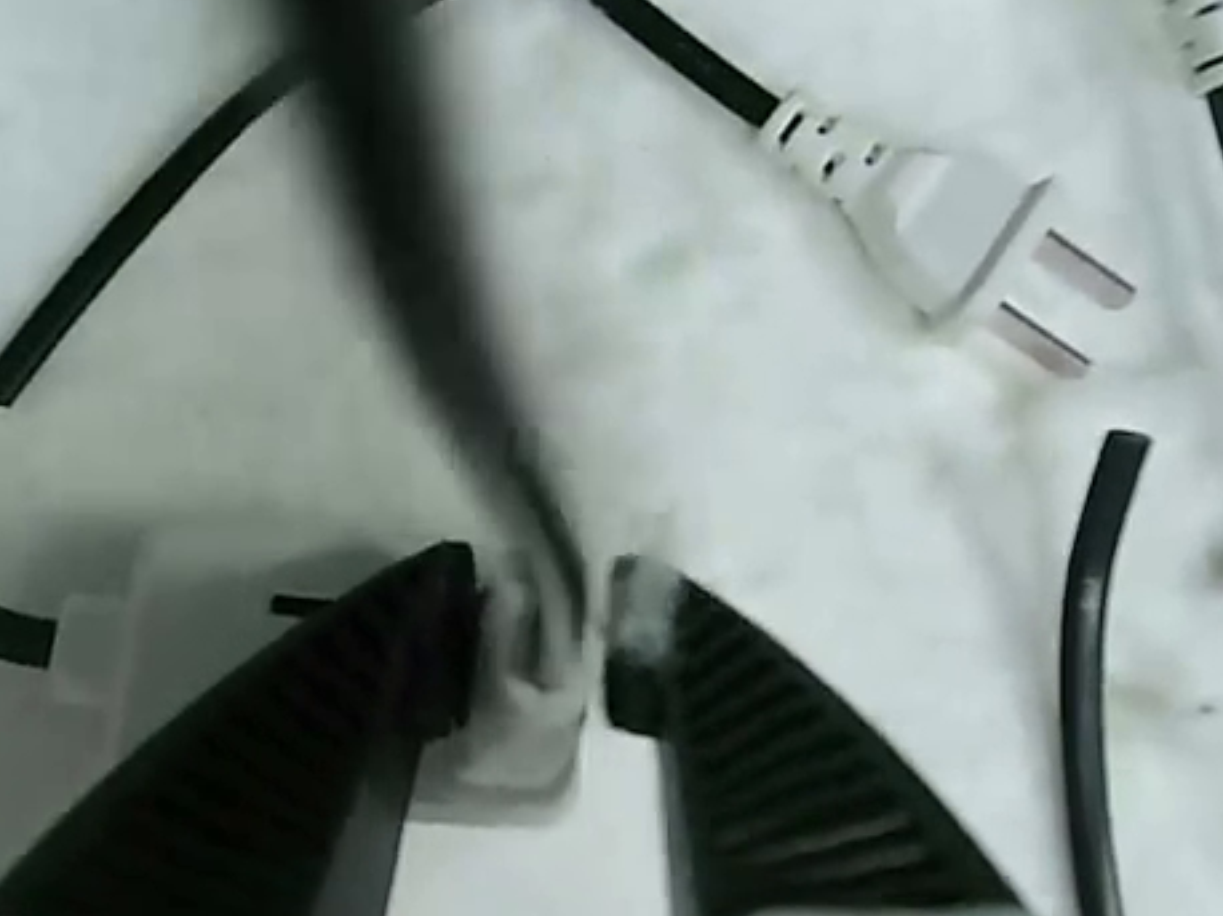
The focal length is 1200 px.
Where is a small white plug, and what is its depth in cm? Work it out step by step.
Location: (951, 225)
Edge pixels: (913, 304), (968, 157)
Apparent span = sqrt((968 - 913)^2 + (304 - 157)^2) = 157 px
True span: about 2.1 cm
Distance from the camera = focal length * true span / apparent span = 1200 * 2.1 / 157 = 16.1 cm
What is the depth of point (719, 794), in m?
0.10
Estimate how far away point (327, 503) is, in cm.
14.3
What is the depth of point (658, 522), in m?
0.15
